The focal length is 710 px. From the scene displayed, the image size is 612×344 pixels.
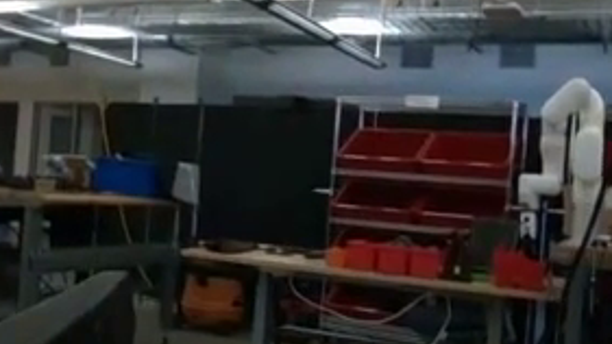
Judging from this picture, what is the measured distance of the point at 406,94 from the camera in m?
5.346

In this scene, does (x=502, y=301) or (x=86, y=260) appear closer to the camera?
(x=502, y=301)

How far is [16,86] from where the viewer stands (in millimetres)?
5591

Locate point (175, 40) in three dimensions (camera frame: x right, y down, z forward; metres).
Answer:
(-1.035, -1.047, 5.696)

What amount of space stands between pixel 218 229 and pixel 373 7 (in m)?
2.052

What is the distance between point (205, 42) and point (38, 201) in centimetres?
242.1

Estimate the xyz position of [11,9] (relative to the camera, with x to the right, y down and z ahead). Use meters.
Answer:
(-2.246, -1.240, 5.506)

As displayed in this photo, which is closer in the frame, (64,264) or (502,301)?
(502,301)

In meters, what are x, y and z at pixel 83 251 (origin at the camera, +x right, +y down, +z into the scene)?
(-1.269, 0.458, 4.080)

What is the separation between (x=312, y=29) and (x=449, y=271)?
2662 mm

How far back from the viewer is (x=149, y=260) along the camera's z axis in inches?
172.88

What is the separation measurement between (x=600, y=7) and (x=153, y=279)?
136.68 inches

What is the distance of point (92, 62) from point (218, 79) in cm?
99.4

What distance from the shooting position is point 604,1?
465.9 cm

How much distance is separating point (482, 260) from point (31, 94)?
153.52 inches

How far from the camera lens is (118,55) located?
5622 mm

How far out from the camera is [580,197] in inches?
106.82

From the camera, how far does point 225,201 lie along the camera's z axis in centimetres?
448.0

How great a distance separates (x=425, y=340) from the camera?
3494 millimetres

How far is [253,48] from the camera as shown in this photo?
565.2 cm

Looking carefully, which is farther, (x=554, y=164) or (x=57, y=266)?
(x=57, y=266)
